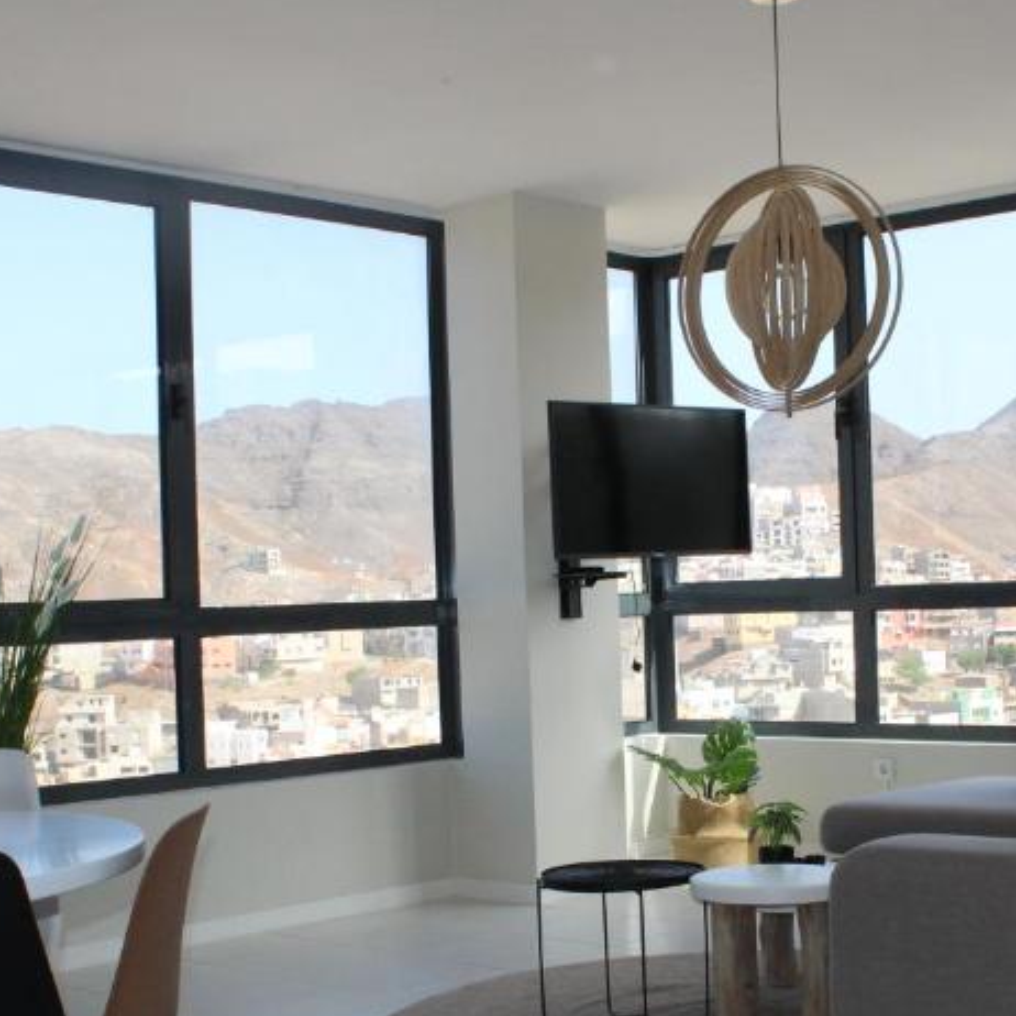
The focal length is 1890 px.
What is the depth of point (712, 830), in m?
7.266
